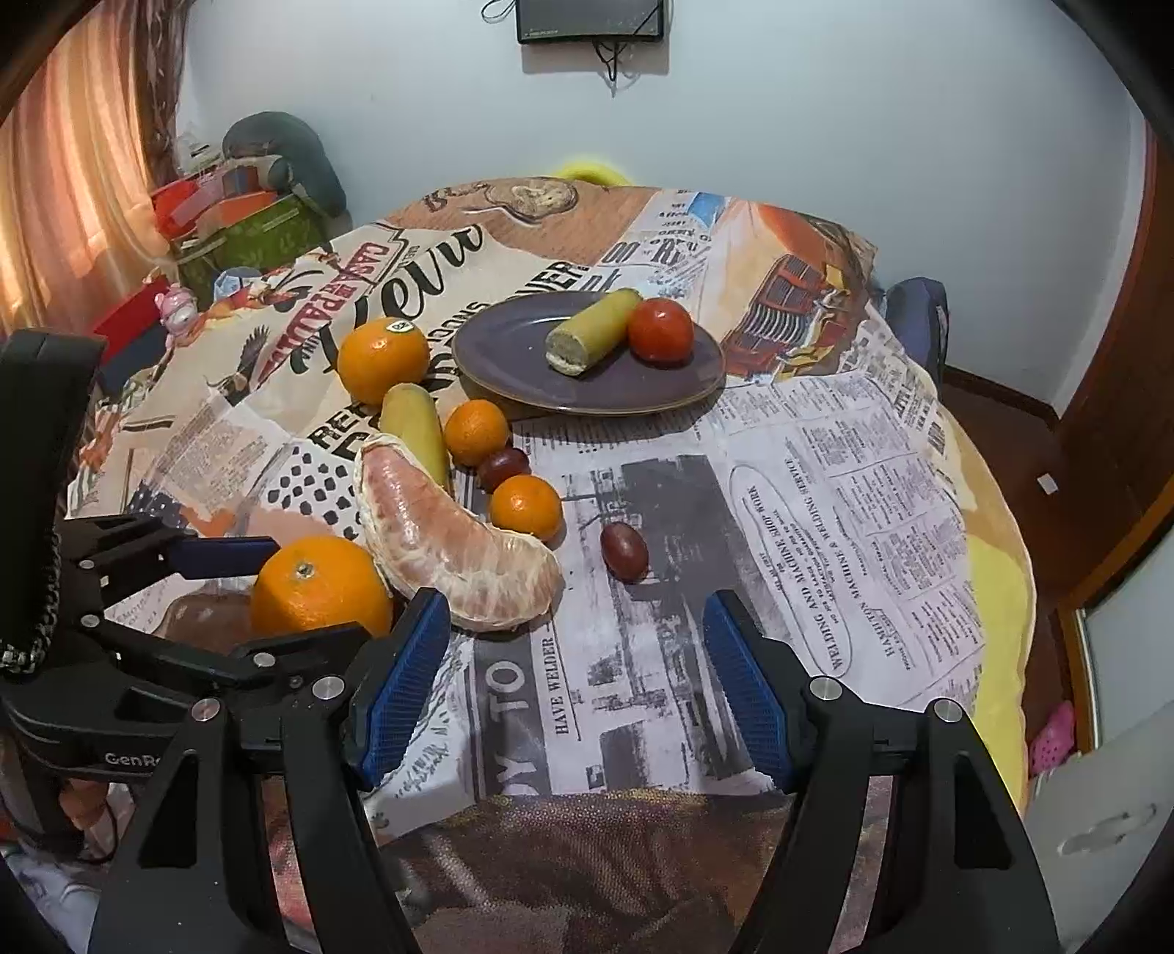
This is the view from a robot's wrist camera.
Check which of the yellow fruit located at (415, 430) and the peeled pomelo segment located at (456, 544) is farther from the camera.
Probably the yellow fruit.
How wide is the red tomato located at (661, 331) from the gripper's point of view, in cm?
Around 4.8 cm across.
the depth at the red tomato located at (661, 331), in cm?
29.8 cm.
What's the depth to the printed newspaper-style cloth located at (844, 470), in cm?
Around 24.5 cm.
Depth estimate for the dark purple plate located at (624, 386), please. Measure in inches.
It's about 11.6 in away.
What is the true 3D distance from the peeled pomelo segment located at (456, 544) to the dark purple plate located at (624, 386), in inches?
It's about 6.6 in.
